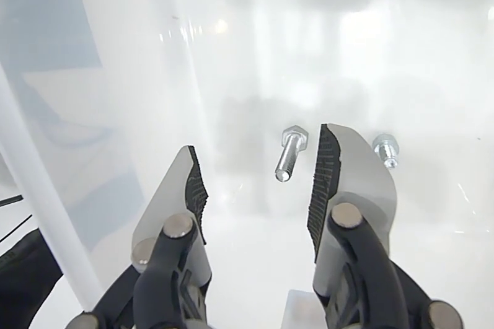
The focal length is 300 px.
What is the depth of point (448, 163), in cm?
15.6
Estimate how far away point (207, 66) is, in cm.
15.8
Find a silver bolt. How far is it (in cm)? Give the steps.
Location: (385, 145)
Endpoints: (377, 135), (397, 162)
Apparent size = √((397 − 377)² + (162 − 135)²) = 34 px
True size ≈ 1.7 cm
Depth = focal length × true size ÷ apparent size = 300 × 1.7 ÷ 34 = 15.0 cm
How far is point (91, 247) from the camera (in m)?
0.108
